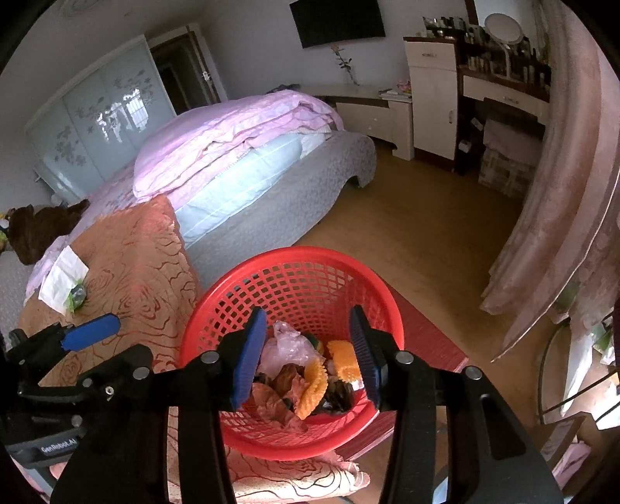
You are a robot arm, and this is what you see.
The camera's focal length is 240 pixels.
How far from the basket at (217, 306) is the spot at (129, 103)? (Unit: mm) Answer in JSON. -> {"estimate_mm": 3880}
Would the spot at (359, 136) be farther from the viewpoint than the basket at (217, 306)? Answer in JSON. -> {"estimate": true}
Which is closer to the camera if you compare the spot at (434, 258) and the spot at (282, 274)? Answer in JSON. -> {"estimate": "spot at (282, 274)"}
